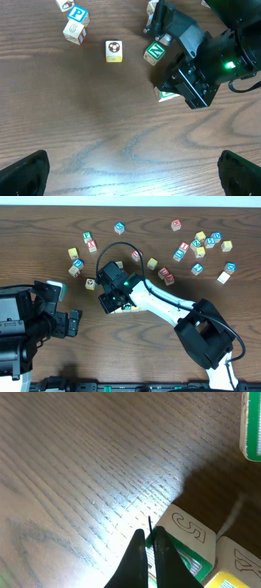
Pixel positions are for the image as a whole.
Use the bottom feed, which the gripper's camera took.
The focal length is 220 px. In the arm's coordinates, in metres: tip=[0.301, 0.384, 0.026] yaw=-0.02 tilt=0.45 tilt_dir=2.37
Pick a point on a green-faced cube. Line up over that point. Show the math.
Green-faced cube: pixel (196, 563)
Where the gripper would land: (164, 519)
Gap right in the picture ≈ 0.022 m
Gap up in the picture ≈ -0.006 m
Picture right, in the arm's axes = (cos(yaw), sin(yaw)) = (cos(-0.02), sin(-0.02)) = (1.000, -0.020)
Picture up, in the arm's axes = (-sin(yaw), cos(yaw)) = (0.020, 1.000)
Move = gap right · picture right + gap up · picture up = 0.022 · (1.000, -0.020) + (-0.006) · (0.020, 1.000) = (0.022, -0.006) m
Target = tip + move = (0.301, 0.384) + (0.022, -0.006) = (0.323, 0.378) m
Distance to move = √(0.022² + (-0.006)²) = 0.023 m
Lined up already (within 0.02 m)? 0.023 ≥ 0.02, so no
